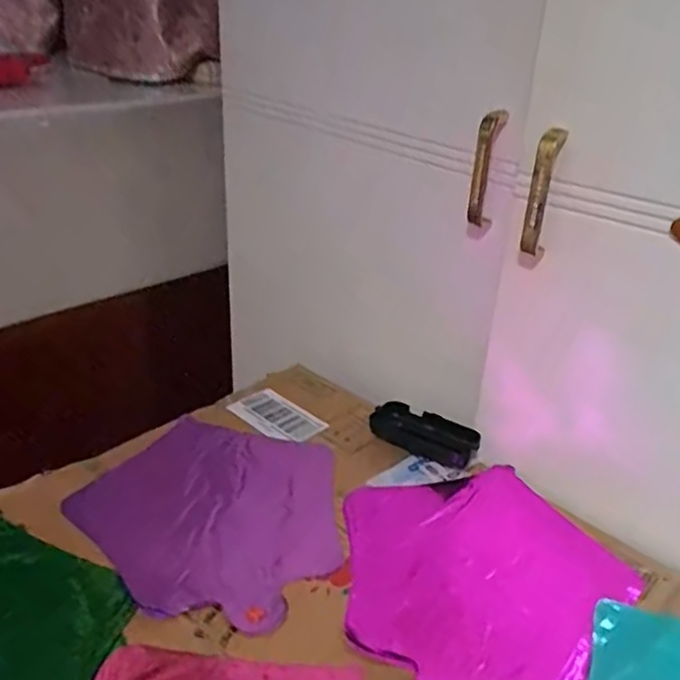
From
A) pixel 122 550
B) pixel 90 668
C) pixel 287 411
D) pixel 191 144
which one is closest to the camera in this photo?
pixel 90 668

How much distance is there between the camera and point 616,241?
0.570 m

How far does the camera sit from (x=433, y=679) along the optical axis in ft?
1.486

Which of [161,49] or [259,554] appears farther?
[161,49]

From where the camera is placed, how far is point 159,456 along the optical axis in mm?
644

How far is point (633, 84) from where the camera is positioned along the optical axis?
0.606m

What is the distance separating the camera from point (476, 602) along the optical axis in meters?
0.520

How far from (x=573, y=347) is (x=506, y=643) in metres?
0.266

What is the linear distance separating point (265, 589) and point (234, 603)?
27mm

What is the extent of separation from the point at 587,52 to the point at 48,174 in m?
0.624

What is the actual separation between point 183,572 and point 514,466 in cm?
32.6

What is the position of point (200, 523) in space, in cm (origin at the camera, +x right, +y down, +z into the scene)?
(-12.0, 15.7, 57.4)

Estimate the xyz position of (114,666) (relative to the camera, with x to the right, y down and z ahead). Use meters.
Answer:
(-0.149, 0.215, 0.443)

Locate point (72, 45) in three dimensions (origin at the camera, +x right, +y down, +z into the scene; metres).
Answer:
(-0.552, -0.607, 1.382)

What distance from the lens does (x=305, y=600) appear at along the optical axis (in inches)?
19.93

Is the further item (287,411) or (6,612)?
(287,411)

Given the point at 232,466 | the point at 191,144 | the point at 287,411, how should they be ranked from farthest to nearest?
the point at 191,144 → the point at 287,411 → the point at 232,466

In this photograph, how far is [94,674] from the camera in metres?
0.437

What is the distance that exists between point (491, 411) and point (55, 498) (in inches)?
16.06

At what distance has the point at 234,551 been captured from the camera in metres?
0.549

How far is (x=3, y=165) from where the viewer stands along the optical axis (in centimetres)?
71.5

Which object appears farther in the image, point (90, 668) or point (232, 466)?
point (232, 466)

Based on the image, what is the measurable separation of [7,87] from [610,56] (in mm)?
881
